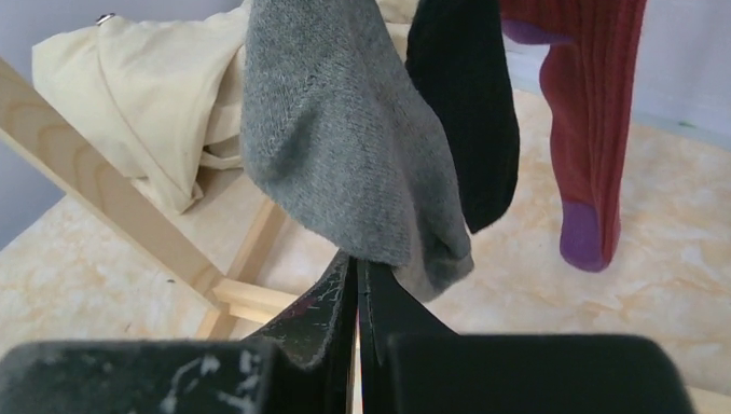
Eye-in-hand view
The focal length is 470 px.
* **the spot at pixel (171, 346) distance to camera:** 3 centimeters
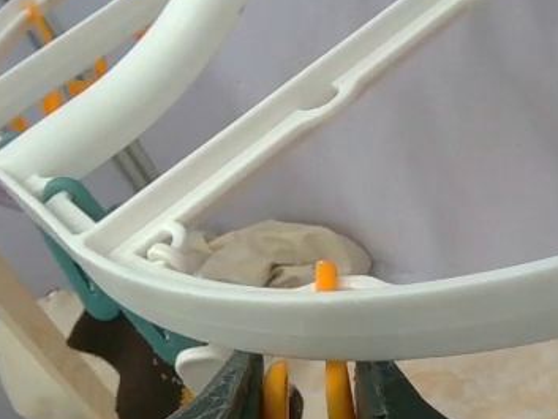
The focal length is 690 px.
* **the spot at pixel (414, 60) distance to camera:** 57 centimeters
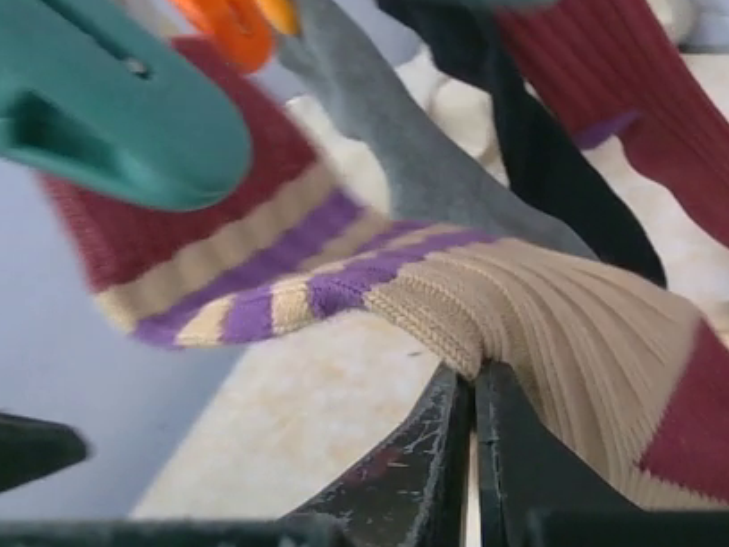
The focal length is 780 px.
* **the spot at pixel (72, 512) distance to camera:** 78 centimeters
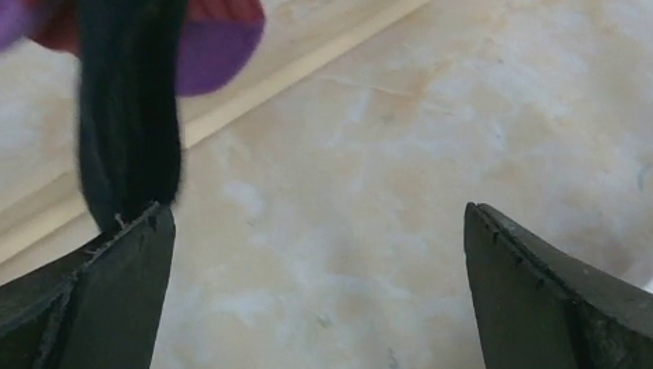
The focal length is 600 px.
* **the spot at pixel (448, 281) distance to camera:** 32 centimeters
